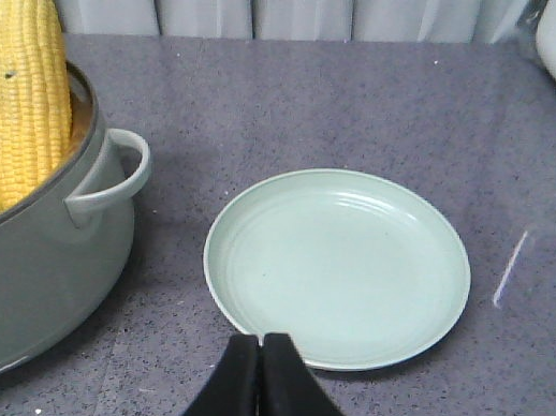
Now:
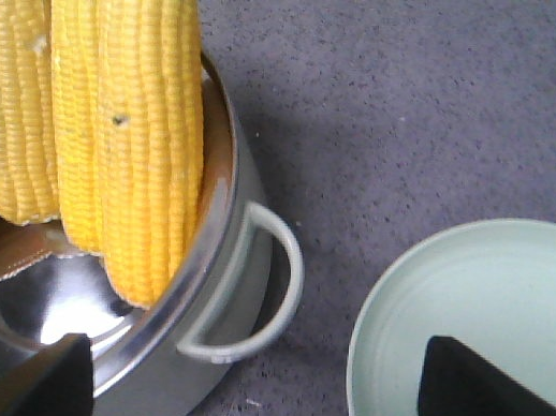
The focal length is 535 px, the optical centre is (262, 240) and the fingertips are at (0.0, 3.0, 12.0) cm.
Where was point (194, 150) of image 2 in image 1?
[64, 99]
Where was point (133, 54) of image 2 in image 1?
[18, 33]
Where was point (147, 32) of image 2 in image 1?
[28, 21]
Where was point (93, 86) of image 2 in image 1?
out of view
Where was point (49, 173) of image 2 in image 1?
out of view
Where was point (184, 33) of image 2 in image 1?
[51, 27]
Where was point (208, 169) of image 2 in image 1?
[77, 118]
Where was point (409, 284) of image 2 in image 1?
[242, 220]
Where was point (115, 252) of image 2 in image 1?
[8, 175]
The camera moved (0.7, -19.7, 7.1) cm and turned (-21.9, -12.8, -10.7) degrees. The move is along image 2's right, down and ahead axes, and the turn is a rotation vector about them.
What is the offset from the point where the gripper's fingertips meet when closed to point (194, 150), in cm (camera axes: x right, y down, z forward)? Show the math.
Same point in image 1: (64, 99)
Lens distortion: small
Without the rotation = (64, 99) rotated by (21.9, 12.8, 10.7) degrees = (220, -173)
Shift in y = -173 − 150 = -323 px
Pixels from centre = -173 − 240 = -413 px
Depth = (focal length × move down − pixels from centre × move ahead) / shift = (535 × (-19.7) − (-413) × 7.1) / (-323) = (-10539.5 − (-2932.3)) / (-323) = -7607.2 / (-323) = 23.6 cm
Right of the camera = (x − centre x) × depth / focal length = (194 − 262) × 23.6 / 535 = -3.0 cm
Down from the camera = (y − centre y) × depth / focal length = (150 − 240) × 23.6 / 535 = -4.0 cm
From the fingertips = (right, down, depth) − fingertips = (-3.0, -4.0, 23.6) − (0.0, 3.0, 12.0) = (-3.0, -7.0, 11.6) cm
Between the fingers? no
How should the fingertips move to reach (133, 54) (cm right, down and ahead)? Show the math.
Same point in image 1: (18, 33)
Lens distortion: small
Without the rotation = (18, 33) rotated by (21.9, 12.8, 10.7) degrees = (176, -273)
Shift in y = -273 − 54 = -327 px
Pixels from centre = -273 − 240 = -513 px
Depth = (focal length × move down − pixels from centre × move ahead) / shift = (535 × (-19.7) − (-513) × 7.1) / (-327) = (-10539.5 − (-3642.3)) / (-327) = -6897.2 / (-327) = 21.1 cm
Right of the camera = (x − centre x) × depth / focal length = (133 − 262) × 21.1 / 535 = -5.1 cm
Down from the camera = (y − centre y) × depth / focal length = (54 − 240) × 21.1 / 535 = -7.3 cm
From the fingertips = (right, down, depth) − fingertips = (-5.1, -7.3, 21.1) − (0.0, 3.0, 12.0) = (-5.1, -10.3, 9.1) cm
Between the fingers? no
